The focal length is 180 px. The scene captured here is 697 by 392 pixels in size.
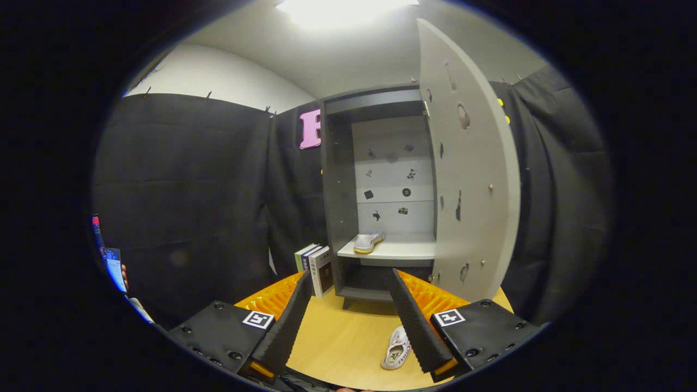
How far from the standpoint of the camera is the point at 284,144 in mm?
1075

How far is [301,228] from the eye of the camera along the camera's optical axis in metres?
1.080

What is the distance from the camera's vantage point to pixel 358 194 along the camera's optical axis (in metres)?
0.850

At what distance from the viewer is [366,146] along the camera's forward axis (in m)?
0.810

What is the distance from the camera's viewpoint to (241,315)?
60 millimetres

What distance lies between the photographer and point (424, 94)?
430 mm

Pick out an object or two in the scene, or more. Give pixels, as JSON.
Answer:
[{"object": "wooden floor", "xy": [337, 337]}]

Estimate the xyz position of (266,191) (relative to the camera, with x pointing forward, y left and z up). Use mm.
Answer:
(1089, 578, 86)

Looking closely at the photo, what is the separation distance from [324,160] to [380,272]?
575 millimetres

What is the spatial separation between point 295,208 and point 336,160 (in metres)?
0.568

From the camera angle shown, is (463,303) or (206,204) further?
(206,204)

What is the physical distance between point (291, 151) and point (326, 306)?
3.367ft

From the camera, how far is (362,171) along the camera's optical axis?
0.830 metres

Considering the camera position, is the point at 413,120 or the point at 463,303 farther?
the point at 413,120

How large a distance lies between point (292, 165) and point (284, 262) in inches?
29.23

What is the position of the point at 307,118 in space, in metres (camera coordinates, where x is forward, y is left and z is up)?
(1.027, 0.299, 0.635)

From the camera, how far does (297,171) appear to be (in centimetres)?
104.1

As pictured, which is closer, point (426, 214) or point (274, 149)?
point (426, 214)
